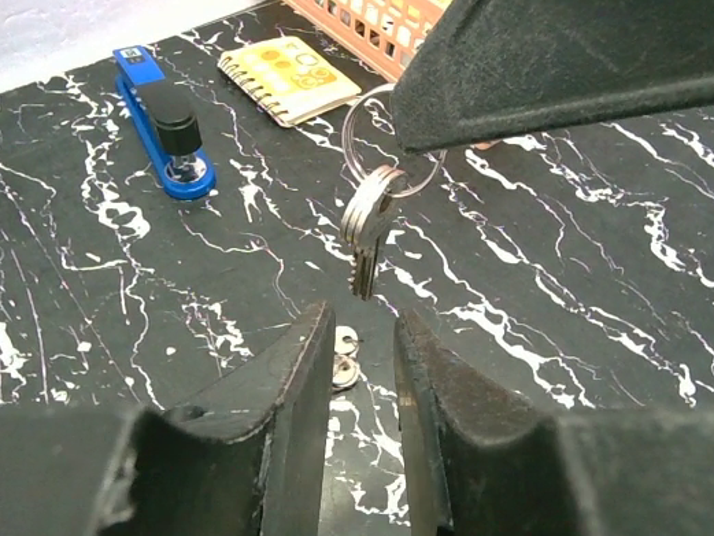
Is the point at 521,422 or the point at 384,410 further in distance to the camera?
the point at 384,410

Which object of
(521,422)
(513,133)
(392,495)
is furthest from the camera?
(392,495)

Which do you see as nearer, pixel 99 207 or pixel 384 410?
pixel 384 410

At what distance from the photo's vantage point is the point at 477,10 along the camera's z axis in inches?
3.51

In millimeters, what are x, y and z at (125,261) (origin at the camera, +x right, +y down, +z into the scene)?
(-149, -5, 348)

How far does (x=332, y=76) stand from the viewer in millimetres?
464

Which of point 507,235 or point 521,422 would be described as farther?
point 507,235

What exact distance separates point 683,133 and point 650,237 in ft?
0.488

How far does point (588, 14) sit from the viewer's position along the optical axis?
0.268ft

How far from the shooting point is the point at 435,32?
0.306 ft

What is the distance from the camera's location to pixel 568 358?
1.088 feet

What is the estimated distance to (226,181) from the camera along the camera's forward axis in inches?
15.56

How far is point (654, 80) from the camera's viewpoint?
80 mm

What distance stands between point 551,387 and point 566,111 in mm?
265

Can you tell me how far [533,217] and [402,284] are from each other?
12.2 cm

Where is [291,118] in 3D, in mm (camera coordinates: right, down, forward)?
(-52, -119, 427)

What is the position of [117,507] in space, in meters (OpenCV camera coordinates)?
(-0.015, 0.015, 0.035)

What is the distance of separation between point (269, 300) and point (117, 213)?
0.128 meters

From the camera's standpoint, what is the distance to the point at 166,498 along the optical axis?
43mm

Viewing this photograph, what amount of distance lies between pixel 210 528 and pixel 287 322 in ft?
0.915

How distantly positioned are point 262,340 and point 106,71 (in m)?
0.298

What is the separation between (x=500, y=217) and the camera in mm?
396

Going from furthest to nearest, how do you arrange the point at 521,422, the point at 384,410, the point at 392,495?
the point at 384,410, the point at 392,495, the point at 521,422
